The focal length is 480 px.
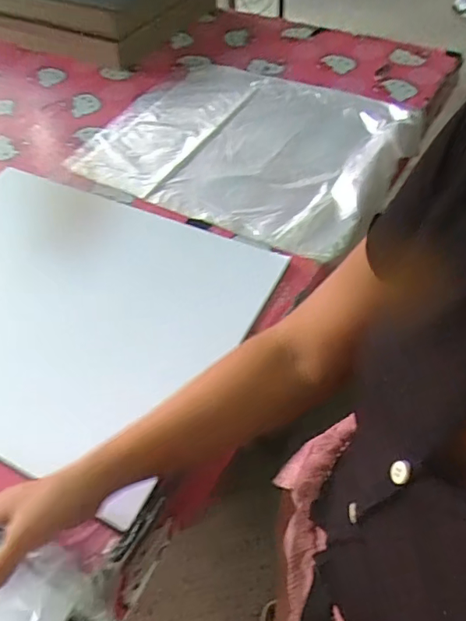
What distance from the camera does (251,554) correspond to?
3.978 feet

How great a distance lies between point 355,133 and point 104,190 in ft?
1.383

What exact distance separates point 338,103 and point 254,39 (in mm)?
320

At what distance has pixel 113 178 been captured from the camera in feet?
2.522

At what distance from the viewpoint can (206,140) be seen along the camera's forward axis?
82.2cm

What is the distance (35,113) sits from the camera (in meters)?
0.892

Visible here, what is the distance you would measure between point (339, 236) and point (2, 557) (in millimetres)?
518

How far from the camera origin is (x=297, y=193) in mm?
720

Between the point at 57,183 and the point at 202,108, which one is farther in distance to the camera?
the point at 202,108

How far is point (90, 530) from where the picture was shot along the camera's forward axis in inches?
17.33

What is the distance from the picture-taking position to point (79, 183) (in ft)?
2.531

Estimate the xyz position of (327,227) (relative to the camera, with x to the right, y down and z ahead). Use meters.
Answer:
(0.131, -0.115, 0.665)

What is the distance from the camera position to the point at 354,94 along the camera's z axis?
0.878 m

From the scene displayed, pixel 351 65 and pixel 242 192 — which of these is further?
pixel 351 65

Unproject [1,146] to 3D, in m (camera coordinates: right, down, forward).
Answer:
(-0.402, -0.285, 0.834)

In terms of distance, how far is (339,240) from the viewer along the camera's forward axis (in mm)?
651

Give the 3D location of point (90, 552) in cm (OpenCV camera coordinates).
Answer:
(-12.9, 22.0, 43.6)

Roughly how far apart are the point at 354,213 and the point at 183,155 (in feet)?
0.994

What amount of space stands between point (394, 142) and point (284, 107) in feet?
0.787

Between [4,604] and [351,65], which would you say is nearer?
[4,604]

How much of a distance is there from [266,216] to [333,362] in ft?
1.185

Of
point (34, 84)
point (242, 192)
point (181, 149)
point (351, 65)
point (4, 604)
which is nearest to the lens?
point (4, 604)

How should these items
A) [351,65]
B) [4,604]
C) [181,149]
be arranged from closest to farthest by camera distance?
[4,604], [181,149], [351,65]
